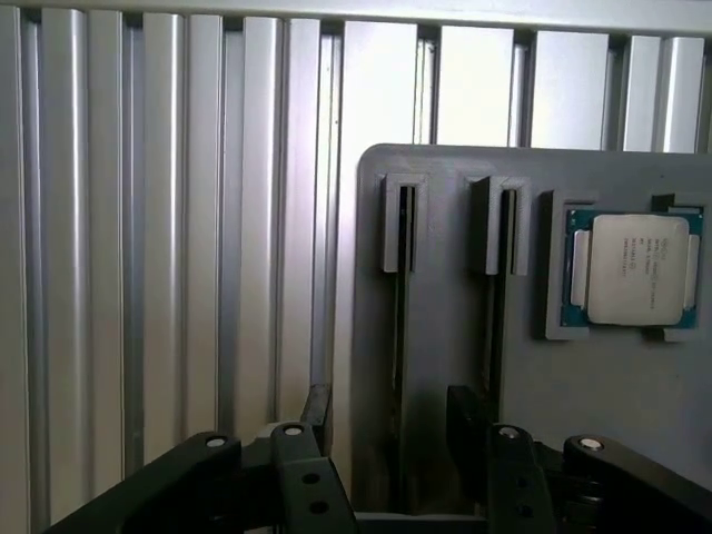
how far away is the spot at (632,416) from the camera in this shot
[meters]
about 0.182 m
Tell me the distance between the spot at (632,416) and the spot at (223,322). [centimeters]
about 17.7 cm
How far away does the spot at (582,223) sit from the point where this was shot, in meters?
about 0.165 m
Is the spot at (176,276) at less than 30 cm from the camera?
yes
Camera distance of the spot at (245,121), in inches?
about 7.0 in
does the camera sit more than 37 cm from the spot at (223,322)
no
